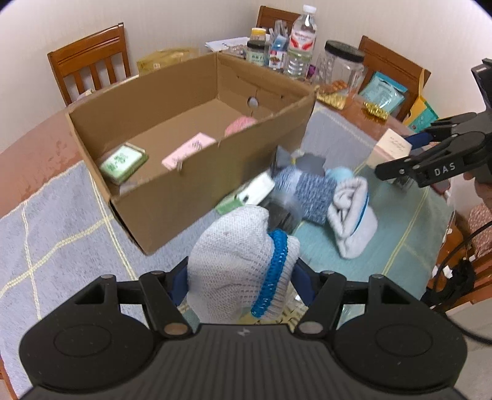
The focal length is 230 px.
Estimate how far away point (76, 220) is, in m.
0.255
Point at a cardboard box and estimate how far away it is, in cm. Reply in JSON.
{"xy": [184, 184], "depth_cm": 20.1}
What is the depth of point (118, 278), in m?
0.221
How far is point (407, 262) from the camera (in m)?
0.251
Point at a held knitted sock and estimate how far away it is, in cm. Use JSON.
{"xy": [240, 265], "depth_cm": 11.7}
